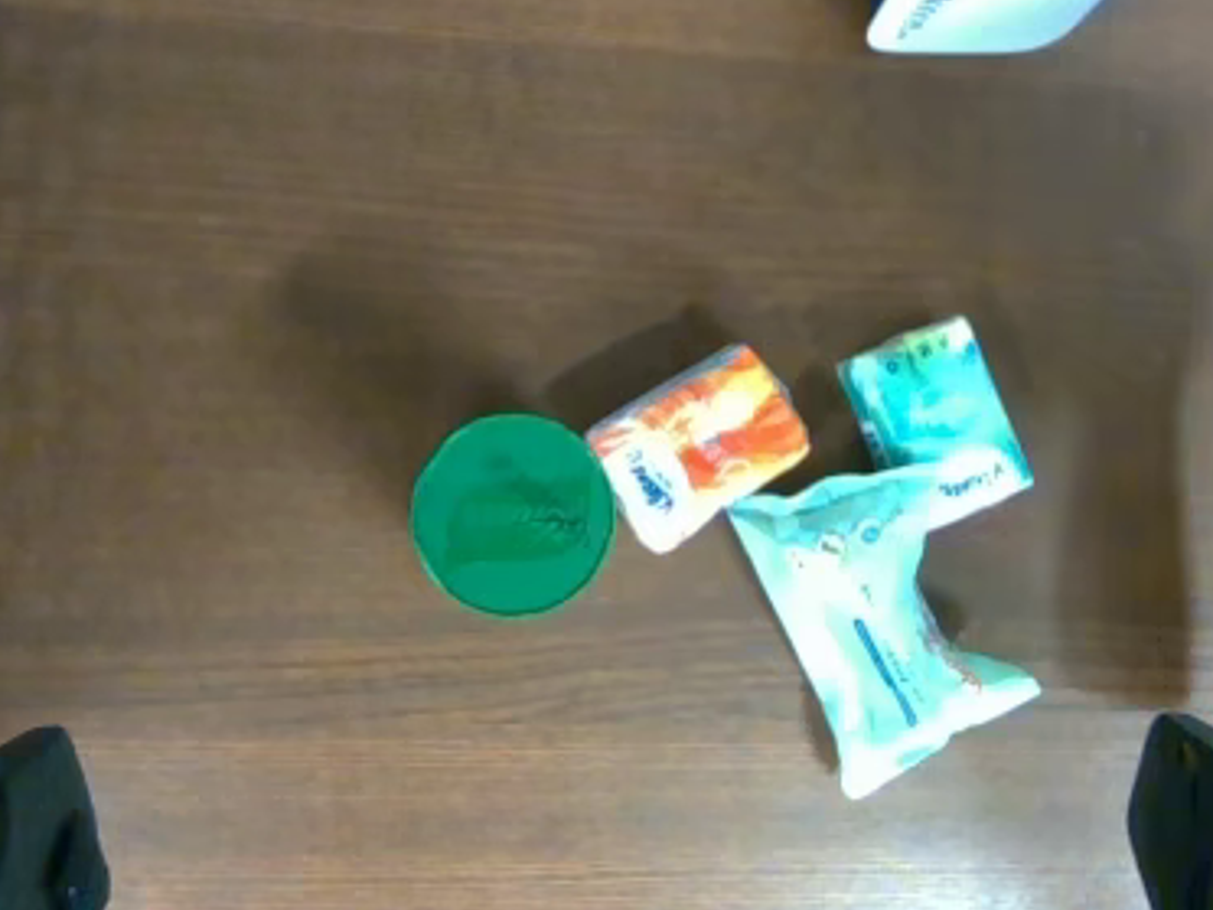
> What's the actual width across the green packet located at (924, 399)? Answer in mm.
55
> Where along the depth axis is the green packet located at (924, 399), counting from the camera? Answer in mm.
417
